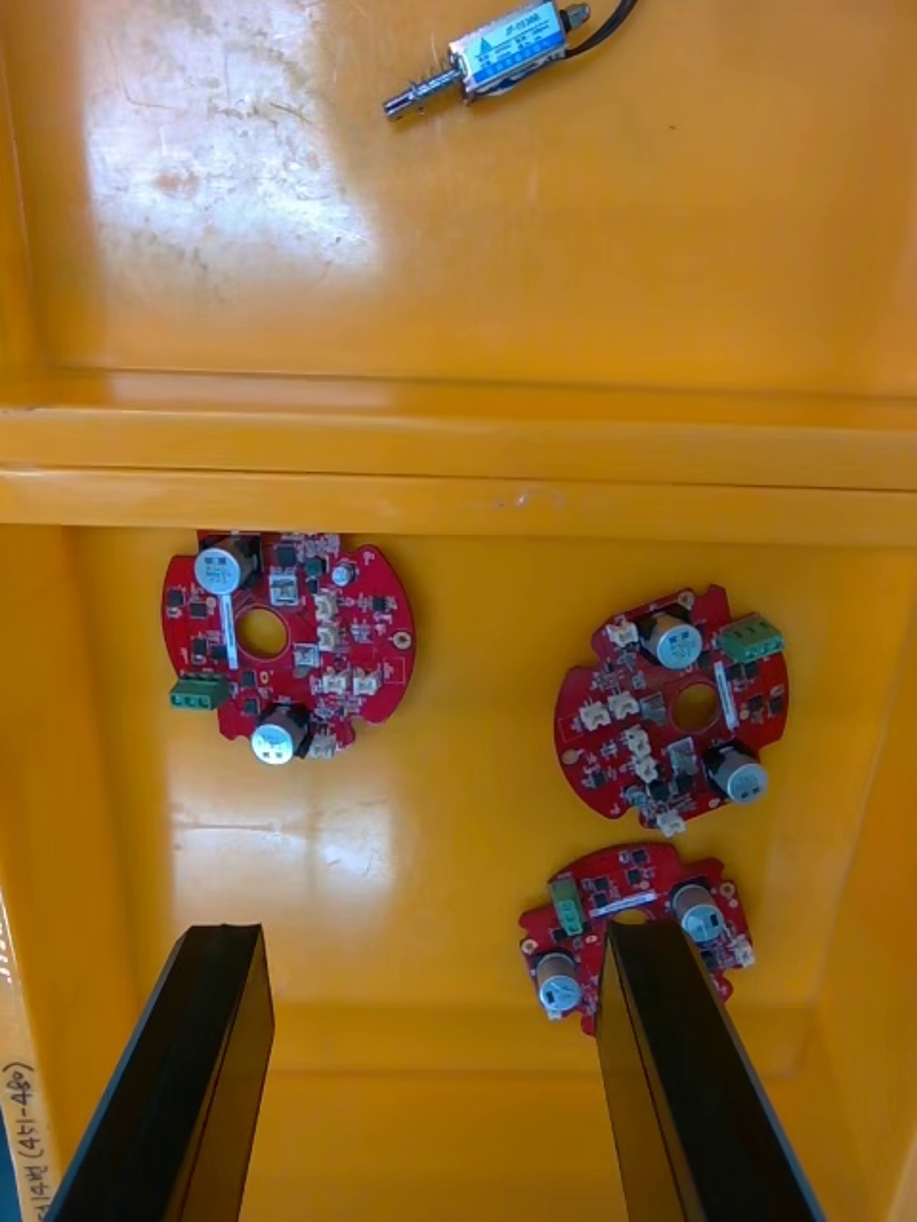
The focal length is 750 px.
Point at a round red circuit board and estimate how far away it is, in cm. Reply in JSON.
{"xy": [619, 732], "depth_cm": 26.8}
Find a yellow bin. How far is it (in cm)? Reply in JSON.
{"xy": [696, 294], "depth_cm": 23.6}
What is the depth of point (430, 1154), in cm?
31.4
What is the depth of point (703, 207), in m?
0.23
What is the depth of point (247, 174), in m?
0.22
